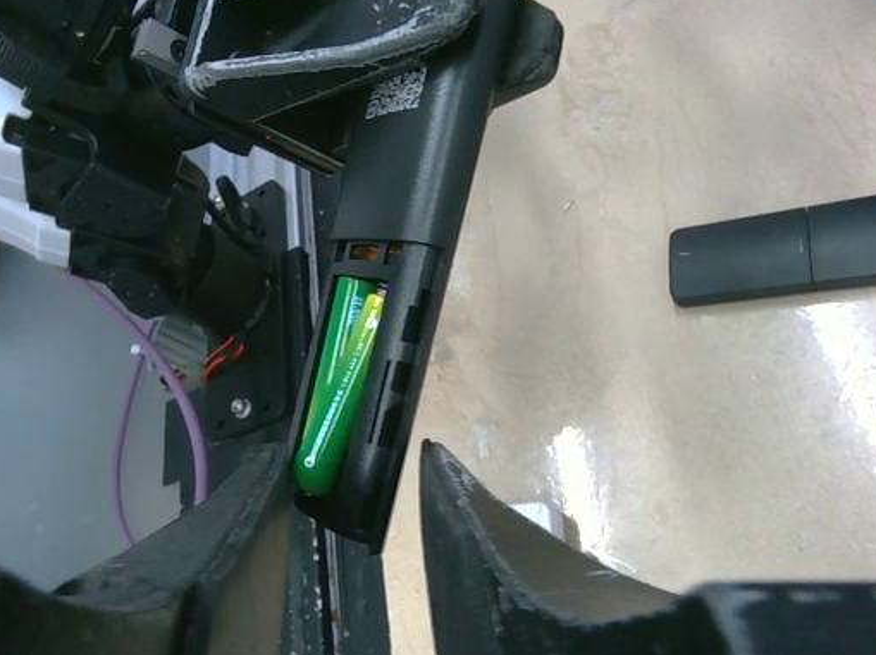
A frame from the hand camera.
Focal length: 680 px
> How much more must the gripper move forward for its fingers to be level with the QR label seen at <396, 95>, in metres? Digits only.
0.05
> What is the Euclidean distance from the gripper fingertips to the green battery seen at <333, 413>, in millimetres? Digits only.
17
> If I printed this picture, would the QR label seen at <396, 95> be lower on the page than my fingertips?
no
